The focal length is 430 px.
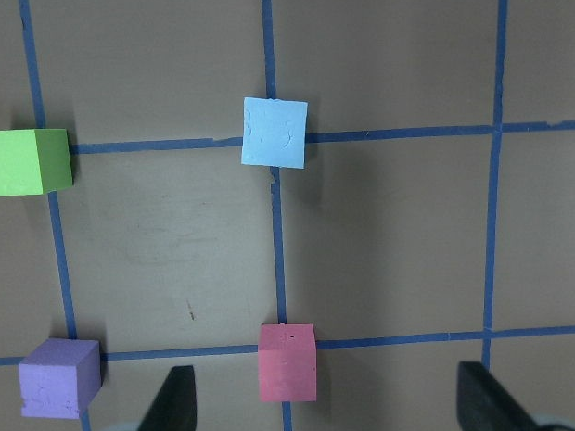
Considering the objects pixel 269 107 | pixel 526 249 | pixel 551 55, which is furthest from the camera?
pixel 526 249

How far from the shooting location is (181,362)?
1.640ft

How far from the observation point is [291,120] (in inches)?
15.52

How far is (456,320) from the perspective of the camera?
19.48 inches

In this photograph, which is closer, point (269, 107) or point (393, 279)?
point (269, 107)

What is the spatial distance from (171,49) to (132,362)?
351 mm

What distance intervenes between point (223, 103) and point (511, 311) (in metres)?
0.401

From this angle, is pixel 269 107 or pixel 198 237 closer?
pixel 269 107

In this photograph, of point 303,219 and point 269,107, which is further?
point 303,219

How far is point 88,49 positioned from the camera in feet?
1.426

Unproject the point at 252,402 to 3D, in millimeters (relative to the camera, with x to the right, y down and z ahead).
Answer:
(-41, 224, 511)

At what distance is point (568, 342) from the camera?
502 mm

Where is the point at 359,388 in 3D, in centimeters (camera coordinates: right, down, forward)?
(8.6, 20.7, 51.0)

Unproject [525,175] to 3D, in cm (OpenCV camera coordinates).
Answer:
(25.9, -4.3, 46.5)

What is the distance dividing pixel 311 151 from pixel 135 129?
0.608 ft

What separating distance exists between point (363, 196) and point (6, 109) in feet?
1.260

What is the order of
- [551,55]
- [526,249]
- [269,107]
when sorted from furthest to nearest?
1. [526,249]
2. [551,55]
3. [269,107]

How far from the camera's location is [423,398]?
0.513 meters

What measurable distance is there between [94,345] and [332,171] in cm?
32.8

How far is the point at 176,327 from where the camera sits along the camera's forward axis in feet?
1.614

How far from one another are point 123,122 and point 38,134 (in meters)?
0.080

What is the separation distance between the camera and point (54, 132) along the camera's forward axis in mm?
429

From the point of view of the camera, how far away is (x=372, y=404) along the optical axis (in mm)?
514
